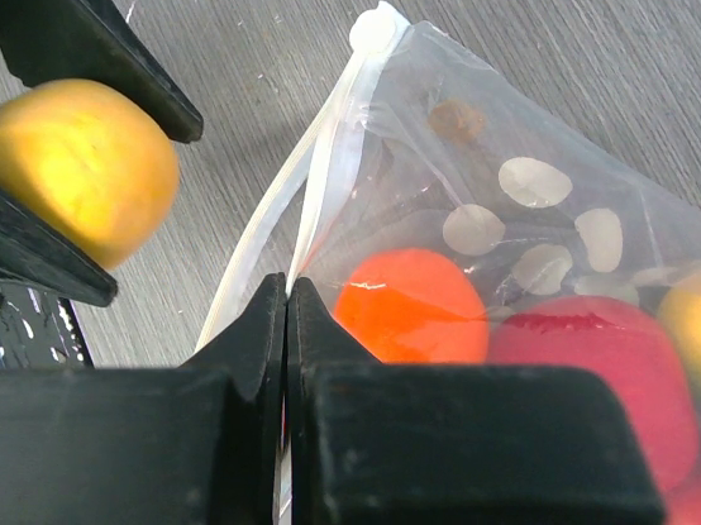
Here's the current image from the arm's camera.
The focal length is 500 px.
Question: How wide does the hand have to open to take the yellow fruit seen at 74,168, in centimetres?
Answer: About 5.6 cm

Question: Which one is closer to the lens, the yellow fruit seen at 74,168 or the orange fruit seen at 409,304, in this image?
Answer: The yellow fruit

